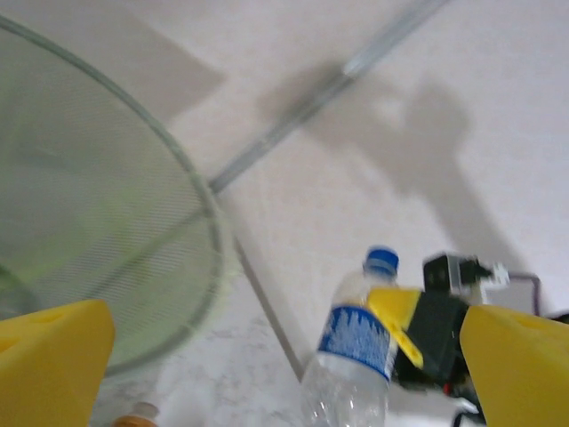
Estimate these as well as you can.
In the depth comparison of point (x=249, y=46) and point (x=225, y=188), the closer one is point (x=249, y=46).
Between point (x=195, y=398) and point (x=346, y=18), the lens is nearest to point (x=195, y=398).
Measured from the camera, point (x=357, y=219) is 77.1 cm away.
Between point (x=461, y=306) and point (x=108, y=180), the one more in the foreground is point (x=461, y=306).
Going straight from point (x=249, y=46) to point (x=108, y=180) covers 36.4 cm.
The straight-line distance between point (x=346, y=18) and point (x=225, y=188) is 50.6 cm.
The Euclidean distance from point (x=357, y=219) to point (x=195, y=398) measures 47.1 cm.
